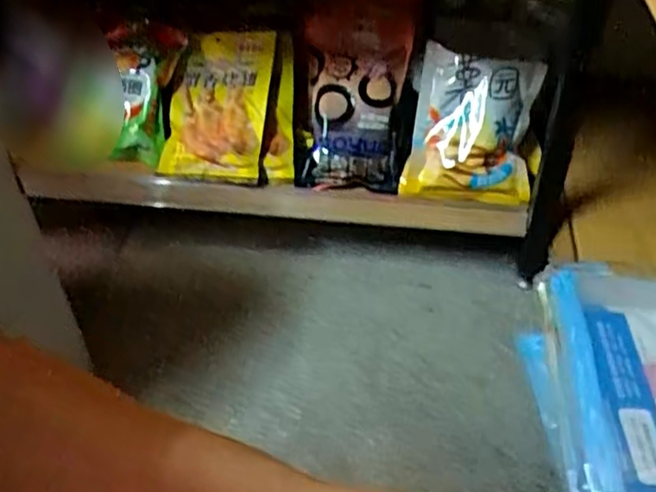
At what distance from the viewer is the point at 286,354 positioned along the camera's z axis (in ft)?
3.017

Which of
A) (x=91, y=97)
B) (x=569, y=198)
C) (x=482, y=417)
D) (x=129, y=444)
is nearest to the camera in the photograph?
(x=129, y=444)

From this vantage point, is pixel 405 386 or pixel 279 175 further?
pixel 279 175

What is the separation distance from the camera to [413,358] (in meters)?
0.885

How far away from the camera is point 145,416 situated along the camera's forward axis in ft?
0.967

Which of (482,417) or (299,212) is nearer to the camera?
(482,417)

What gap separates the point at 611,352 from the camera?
23.08 inches

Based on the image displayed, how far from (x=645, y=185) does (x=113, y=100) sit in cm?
72.2

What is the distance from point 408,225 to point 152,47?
0.436 m

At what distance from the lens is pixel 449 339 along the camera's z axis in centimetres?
90.8

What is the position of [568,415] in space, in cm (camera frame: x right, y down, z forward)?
(22.0, 15.5, 62.6)

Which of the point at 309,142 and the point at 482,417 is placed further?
the point at 309,142

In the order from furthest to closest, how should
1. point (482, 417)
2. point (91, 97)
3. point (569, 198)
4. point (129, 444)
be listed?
point (91, 97) > point (569, 198) > point (482, 417) > point (129, 444)

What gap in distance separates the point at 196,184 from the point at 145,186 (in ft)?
0.287

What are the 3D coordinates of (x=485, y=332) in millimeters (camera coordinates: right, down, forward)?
(212, 117, 918)

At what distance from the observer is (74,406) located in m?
0.300

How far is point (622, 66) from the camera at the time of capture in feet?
2.434

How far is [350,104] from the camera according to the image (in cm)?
90.8

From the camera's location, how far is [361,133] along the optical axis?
914 mm

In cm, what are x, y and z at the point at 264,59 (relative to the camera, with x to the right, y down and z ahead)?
(-8.4, -24.8, 90.6)

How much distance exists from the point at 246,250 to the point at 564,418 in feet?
1.624

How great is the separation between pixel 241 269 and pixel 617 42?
0.553 metres

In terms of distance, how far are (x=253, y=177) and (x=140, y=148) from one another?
18.4 centimetres
